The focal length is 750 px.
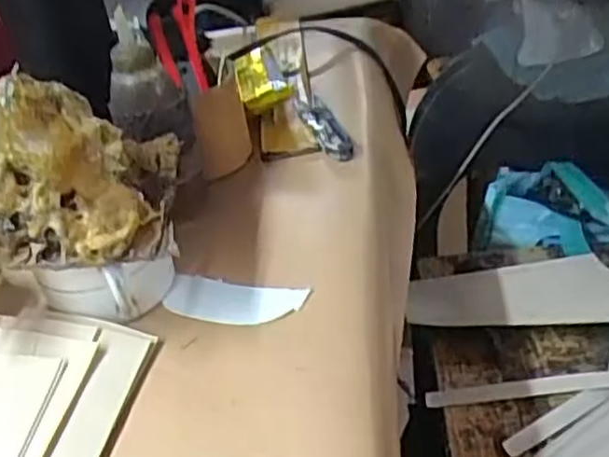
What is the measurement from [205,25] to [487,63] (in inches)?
11.49

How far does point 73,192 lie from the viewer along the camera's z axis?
42.2 cm

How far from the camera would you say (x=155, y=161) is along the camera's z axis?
0.47 metres

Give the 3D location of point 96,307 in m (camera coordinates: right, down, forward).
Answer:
(-0.126, 0.048, 0.449)

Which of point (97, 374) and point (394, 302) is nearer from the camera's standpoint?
point (97, 374)

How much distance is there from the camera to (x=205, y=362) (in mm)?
426

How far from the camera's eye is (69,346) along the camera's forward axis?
421 millimetres

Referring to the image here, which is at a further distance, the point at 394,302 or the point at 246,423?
the point at 394,302

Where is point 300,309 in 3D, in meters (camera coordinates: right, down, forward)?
(-0.002, 0.048, 0.447)

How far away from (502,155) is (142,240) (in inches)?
17.83

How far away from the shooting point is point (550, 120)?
760mm

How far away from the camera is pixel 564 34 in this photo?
2.367 ft

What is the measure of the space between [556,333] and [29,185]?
16.83 inches

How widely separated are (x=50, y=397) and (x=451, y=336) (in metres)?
0.34

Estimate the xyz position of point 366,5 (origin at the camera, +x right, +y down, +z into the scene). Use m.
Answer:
(0.148, -0.531, 1.781)

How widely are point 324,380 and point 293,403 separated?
22 mm

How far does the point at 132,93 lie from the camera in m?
0.49

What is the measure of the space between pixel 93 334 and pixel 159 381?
49mm

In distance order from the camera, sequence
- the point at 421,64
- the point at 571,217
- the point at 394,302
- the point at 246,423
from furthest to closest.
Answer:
the point at 421,64
the point at 571,217
the point at 394,302
the point at 246,423

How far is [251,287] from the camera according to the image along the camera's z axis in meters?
0.47

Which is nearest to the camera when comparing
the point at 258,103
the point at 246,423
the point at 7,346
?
the point at 246,423

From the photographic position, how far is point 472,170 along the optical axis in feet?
2.49
